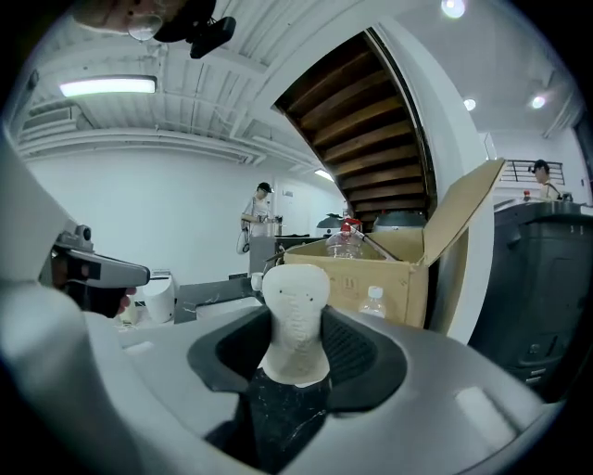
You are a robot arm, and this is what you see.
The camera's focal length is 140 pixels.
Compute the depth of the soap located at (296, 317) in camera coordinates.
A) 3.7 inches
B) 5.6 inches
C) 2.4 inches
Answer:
A
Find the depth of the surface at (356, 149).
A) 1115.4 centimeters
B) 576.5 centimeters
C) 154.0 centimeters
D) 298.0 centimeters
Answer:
C
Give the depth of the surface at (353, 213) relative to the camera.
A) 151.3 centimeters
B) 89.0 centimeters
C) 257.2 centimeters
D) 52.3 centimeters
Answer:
C
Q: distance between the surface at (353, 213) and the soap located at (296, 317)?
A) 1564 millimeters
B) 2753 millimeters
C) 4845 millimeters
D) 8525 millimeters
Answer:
B
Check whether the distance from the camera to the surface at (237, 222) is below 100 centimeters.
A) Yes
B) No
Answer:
B
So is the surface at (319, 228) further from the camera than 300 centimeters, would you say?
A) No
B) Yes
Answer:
A
